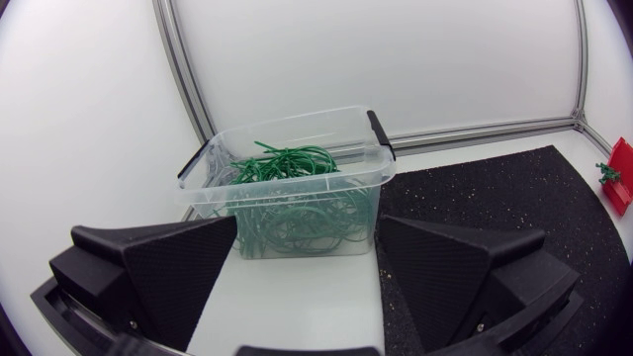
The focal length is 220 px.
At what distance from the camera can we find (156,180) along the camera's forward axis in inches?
14.80

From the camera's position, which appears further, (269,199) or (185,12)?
(185,12)

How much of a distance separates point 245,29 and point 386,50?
316 mm

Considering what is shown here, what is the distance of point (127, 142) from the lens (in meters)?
0.31

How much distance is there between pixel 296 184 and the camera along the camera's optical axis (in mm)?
225

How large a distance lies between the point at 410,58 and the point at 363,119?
0.737 ft

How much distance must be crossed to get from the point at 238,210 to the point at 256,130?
17.3cm

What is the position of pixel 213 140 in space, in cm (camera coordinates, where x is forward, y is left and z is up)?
(38.2, 17.1, 3.7)

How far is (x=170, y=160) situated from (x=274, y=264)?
0.31 meters

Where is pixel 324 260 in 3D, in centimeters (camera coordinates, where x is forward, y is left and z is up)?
(32.7, -2.8, -15.5)

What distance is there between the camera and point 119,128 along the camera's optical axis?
0.952 ft

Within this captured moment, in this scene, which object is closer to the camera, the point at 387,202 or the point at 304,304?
the point at 304,304

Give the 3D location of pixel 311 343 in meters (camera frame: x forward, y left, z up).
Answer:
(0.215, -0.005, -0.230)

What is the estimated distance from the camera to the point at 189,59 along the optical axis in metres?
0.45

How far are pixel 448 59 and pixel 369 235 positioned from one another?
442mm

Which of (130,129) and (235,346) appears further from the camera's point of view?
(130,129)

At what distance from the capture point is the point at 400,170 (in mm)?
466

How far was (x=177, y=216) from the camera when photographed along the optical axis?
41.7 cm

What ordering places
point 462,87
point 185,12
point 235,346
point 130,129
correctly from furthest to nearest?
point 462,87 → point 185,12 → point 130,129 → point 235,346

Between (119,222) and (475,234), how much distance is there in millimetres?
437

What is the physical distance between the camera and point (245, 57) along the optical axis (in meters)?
0.47

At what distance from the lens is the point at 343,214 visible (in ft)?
0.85

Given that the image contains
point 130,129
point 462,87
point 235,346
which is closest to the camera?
point 235,346
